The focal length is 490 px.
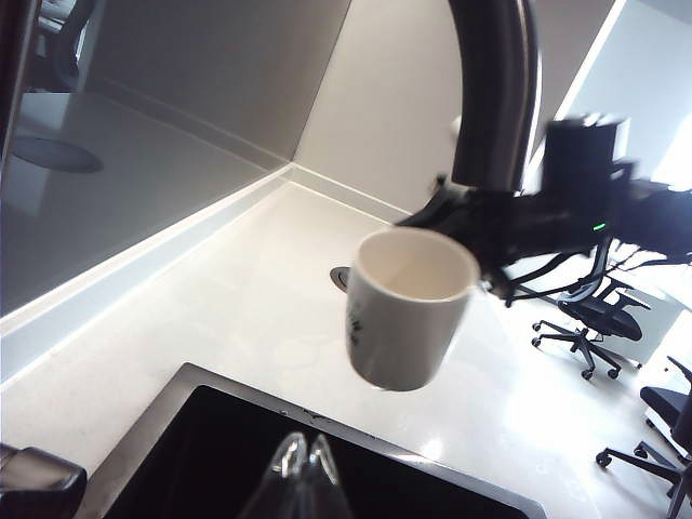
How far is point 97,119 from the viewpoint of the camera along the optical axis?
0.416m

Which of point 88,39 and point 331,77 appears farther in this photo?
point 331,77

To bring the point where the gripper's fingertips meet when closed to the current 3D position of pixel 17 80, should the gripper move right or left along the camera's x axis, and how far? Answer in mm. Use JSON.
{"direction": "left", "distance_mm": 131}

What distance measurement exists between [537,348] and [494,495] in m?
2.740

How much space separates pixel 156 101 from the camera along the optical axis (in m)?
0.500

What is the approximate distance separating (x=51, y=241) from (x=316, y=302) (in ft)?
1.308

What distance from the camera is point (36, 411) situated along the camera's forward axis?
0.379m

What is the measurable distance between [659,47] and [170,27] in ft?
12.492

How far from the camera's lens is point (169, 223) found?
0.661 metres

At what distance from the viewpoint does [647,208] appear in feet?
1.411

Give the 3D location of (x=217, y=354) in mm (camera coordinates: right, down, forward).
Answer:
(-150, 102, 538)

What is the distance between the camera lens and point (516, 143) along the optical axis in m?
0.153

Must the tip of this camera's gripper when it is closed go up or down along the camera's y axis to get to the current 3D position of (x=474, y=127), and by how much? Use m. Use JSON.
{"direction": "up", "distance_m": 0.080}

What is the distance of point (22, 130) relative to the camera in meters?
0.336

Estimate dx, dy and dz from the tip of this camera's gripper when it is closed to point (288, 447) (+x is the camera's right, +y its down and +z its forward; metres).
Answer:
(-0.052, 0.134, 0.358)

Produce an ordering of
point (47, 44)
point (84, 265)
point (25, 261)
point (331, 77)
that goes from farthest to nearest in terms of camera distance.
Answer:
point (331, 77) → point (84, 265) → point (25, 261) → point (47, 44)

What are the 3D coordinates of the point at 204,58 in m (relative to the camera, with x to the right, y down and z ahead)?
(-0.173, -0.233, 0.570)

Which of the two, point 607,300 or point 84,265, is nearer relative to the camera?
point 84,265

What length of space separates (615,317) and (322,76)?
2463 millimetres

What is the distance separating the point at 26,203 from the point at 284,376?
0.299 m

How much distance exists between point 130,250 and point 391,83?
35.01 inches

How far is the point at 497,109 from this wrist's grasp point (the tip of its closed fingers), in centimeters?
11.3

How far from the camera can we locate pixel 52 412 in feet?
1.264

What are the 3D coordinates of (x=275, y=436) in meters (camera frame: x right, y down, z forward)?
(-0.076, 0.167, 0.467)

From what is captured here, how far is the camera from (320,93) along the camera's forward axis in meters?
1.275

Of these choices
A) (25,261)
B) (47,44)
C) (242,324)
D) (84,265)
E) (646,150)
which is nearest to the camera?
(47,44)

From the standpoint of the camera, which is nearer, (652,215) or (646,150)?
(652,215)
